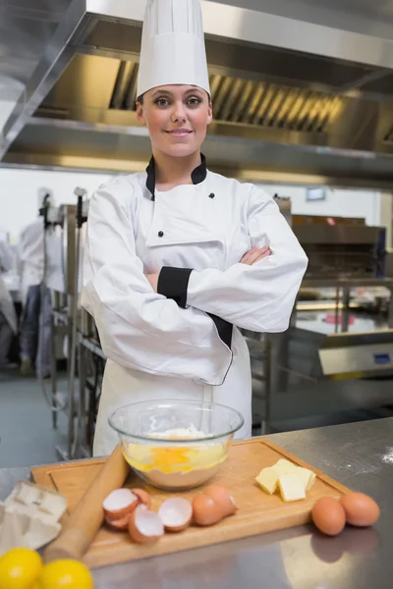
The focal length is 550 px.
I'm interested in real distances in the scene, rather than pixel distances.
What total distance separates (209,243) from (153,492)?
652 millimetres

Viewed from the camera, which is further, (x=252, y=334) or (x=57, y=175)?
(x=57, y=175)

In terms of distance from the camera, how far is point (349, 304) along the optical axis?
3.26 m

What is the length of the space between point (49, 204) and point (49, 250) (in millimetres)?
327

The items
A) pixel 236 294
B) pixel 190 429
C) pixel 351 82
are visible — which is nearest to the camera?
pixel 190 429

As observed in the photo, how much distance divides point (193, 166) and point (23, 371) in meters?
4.30

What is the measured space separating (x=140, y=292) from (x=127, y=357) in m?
0.15

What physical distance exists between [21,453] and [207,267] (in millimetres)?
2327

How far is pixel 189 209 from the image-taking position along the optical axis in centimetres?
134

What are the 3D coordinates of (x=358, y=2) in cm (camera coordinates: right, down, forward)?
(69, -124, 236)

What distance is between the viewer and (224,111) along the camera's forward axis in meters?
2.90

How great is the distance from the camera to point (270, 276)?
120 cm

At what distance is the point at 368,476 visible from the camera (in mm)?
952

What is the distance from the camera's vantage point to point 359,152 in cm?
327

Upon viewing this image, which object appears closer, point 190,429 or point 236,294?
point 190,429

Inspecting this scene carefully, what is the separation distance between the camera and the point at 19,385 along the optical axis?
4844 mm

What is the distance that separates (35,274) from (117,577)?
4680 mm

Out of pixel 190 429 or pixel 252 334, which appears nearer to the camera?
pixel 190 429

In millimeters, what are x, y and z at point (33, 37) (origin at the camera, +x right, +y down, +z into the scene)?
(-813, -1285, 2771)

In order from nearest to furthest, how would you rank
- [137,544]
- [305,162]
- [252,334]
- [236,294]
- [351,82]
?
1. [137,544]
2. [236,294]
3. [351,82]
4. [252,334]
5. [305,162]

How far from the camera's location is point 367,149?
3285 mm

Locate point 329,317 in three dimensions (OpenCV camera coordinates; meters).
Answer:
(0.74, 0.13, 3.07)

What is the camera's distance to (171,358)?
1.21m
